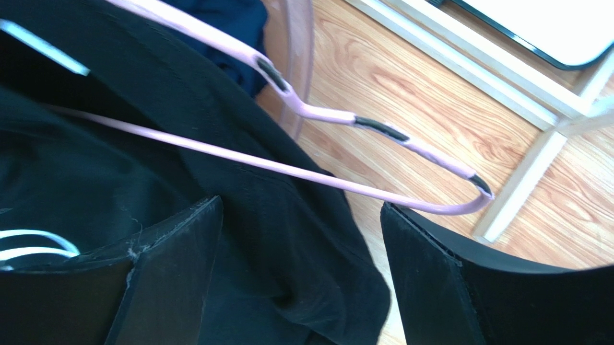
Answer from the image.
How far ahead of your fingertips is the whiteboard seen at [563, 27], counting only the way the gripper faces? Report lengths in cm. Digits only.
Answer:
20.5
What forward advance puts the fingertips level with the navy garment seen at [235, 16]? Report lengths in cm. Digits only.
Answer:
20.3
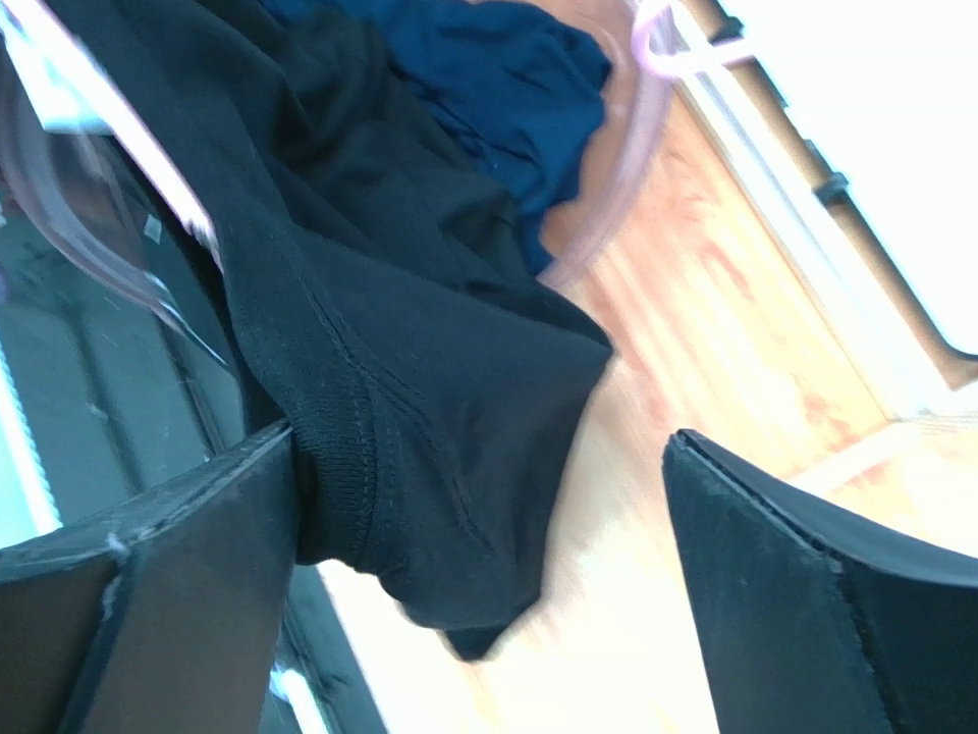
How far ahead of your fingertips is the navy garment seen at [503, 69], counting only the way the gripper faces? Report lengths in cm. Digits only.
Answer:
40.6
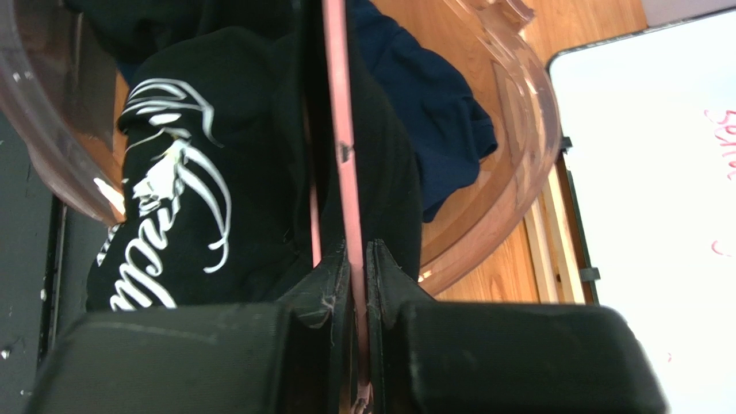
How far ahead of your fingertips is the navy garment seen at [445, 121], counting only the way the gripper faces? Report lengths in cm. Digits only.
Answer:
20.8
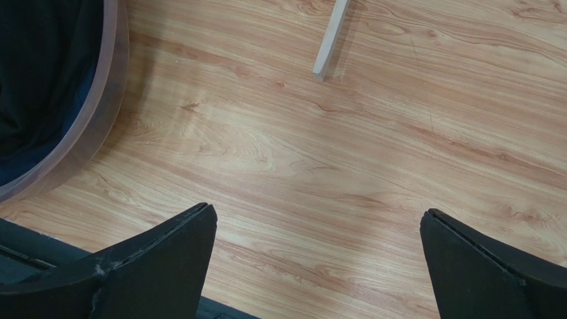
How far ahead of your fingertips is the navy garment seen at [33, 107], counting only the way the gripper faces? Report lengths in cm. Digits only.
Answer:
19.3
